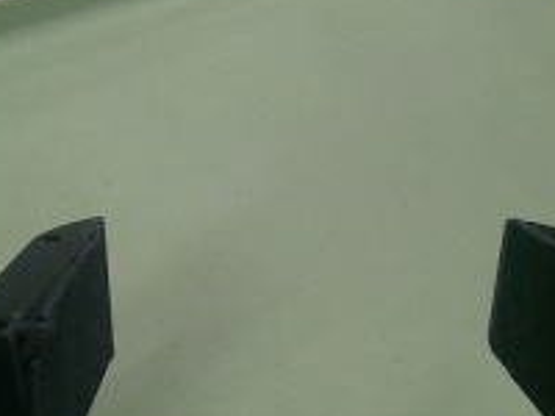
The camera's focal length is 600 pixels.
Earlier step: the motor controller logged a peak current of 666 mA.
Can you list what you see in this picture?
I can see two dark gripper fingers and a plain, pale greenish surface.
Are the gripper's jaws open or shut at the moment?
The gripper's jaws are open, with a wide gap between them.
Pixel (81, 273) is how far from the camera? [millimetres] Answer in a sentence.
Along the camera's viewing axis, pixel (81, 273) is 84 millimeters out.
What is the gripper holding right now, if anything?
Nothing
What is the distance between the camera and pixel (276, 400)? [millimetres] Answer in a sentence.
The distance from the camera to pixel (276, 400) comes out to 147 millimeters.
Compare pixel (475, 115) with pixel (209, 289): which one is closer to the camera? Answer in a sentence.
Of pixel (475, 115) and pixel (209, 289), the lower depth value goes to pixel (209, 289).
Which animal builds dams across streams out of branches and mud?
The beaver
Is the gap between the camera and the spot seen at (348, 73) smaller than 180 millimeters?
No
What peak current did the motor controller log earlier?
The motor controller logged a peak current of 666 mA.
